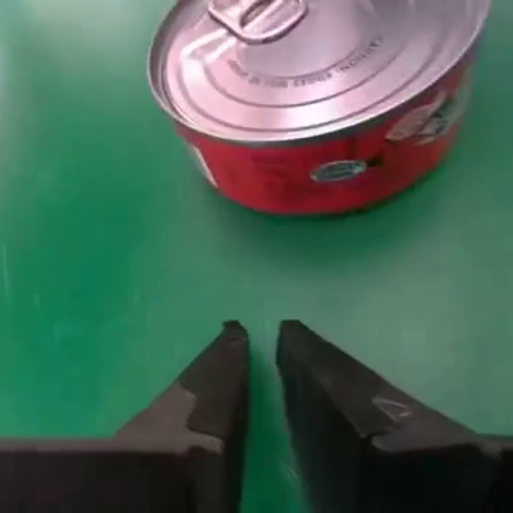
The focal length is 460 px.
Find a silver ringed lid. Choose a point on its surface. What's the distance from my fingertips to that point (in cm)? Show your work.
Where the fingertips would meet: at (266, 341), depth ≈ 11.0 cm
Silver ringed lid: at (321, 86), depth ≈ 10.4 cm
Forward = object depth - fingertip depth = 10.4 - 11.0 = -0.6 cm
Right of the fingertips ≈ 1.2 cm
Down from the fingertips ≈ -5.8 cm
Total distance = √(forward² + right² + down²) = √((-0.6)² + 1.2² + (-5.8)²) = 6.0 cm
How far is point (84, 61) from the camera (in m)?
0.19
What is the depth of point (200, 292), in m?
0.12
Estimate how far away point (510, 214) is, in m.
0.11
